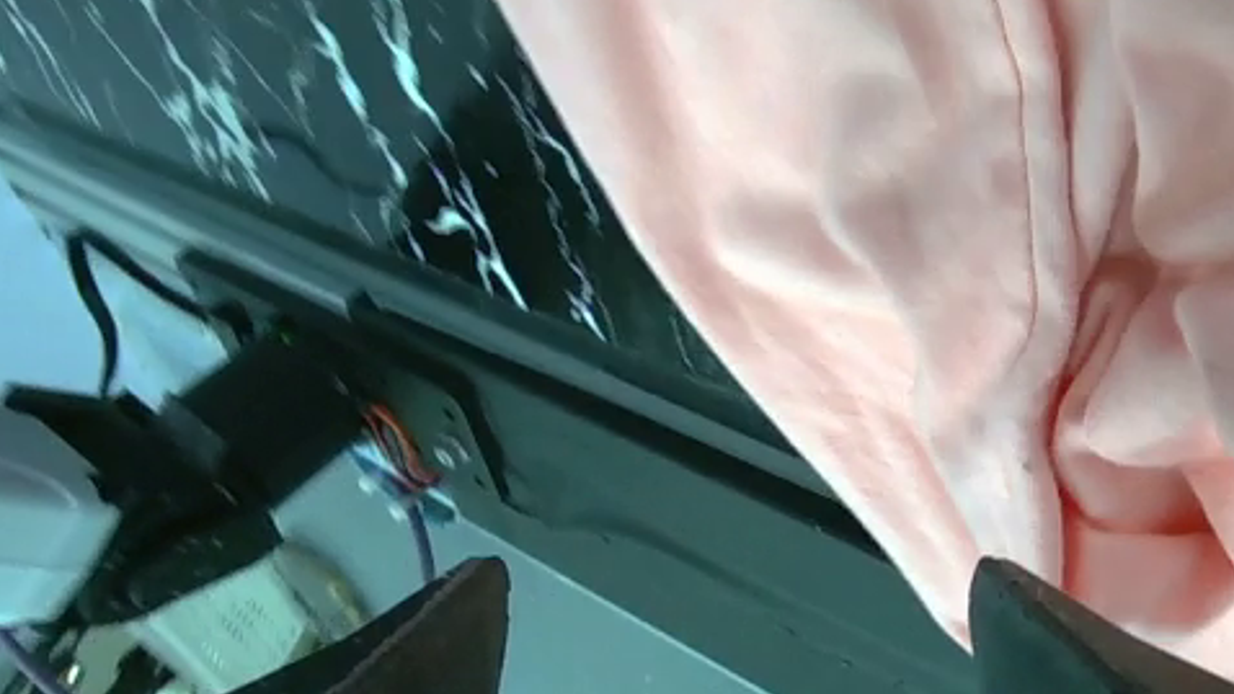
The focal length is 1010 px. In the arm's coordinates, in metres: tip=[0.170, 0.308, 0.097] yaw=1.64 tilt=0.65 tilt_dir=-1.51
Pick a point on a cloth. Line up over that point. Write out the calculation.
Cloth: at (1049, 153)
Spot straight below the gripper: (975, 311)
Error right in the picture: about 0.003 m
Error up in the picture: about 0.031 m
Picture right, in the arm's axes = (cos(yaw), sin(yaw)) = (cos(1.64), sin(1.64)) = (-0.069, 0.998)
Picture up, in the arm's axes = (-sin(yaw), cos(yaw)) = (-0.998, -0.069)
Move = error right * picture right + error up * picture up = 0.003 * (-0.069, 0.998) + 0.031 * (-0.998, -0.069) = (-0.031, 0.001) m
Goal = tip + move = (0.170, 0.308) + (-0.031, 0.001) = (0.139, 0.309) m
Length of the move = sqrt((-0.031)^2 + 0.001^2) = 0.031 m
Lined up to begin with (within 0.02 m)? 0.031 >= 0.02, so no
